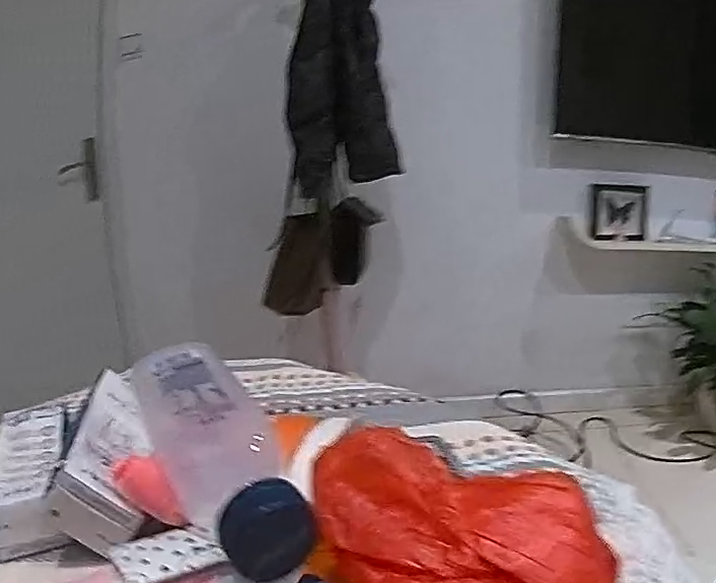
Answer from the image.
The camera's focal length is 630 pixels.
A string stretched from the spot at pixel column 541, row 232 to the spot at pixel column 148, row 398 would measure 1671 mm.
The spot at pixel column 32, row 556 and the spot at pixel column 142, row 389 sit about 133 mm from each other.
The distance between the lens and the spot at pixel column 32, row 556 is 315 mm.
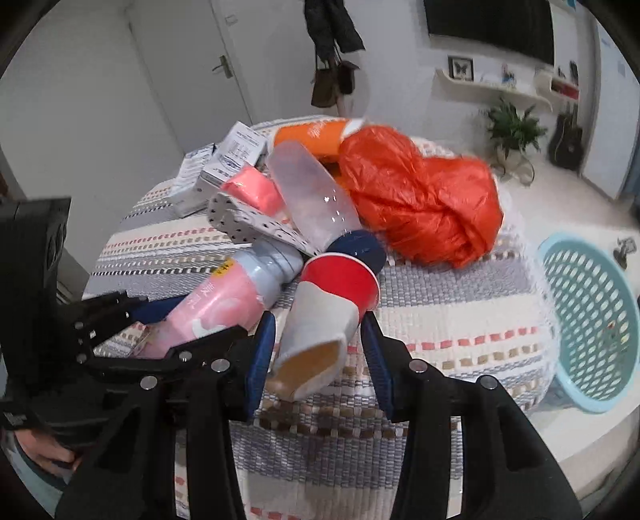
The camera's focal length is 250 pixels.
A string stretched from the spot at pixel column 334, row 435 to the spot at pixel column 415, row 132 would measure 1891 mm.
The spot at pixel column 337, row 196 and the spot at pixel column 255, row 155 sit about 174 mm from each other.
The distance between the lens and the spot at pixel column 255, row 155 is 282 mm.
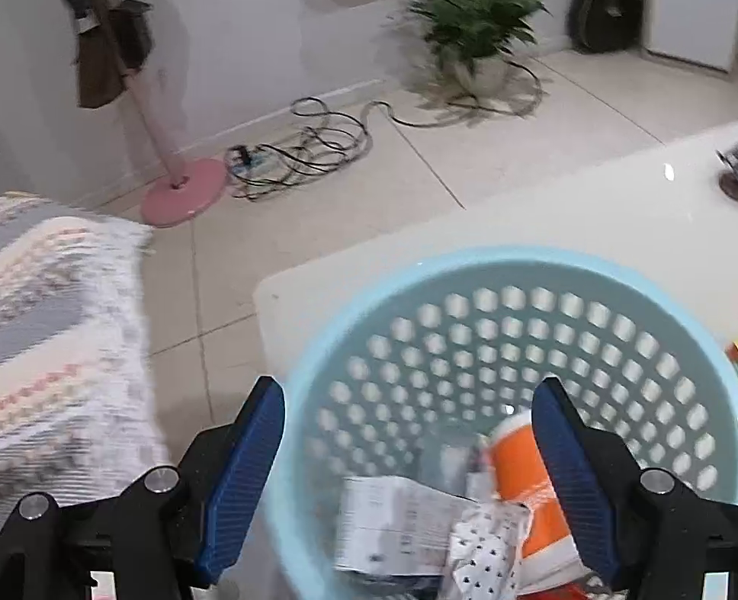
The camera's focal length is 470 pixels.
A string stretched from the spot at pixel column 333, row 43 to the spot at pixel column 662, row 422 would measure 1729 mm.
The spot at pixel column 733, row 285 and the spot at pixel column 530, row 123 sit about 1151 mm from each other.
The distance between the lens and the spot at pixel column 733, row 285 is 504 mm.
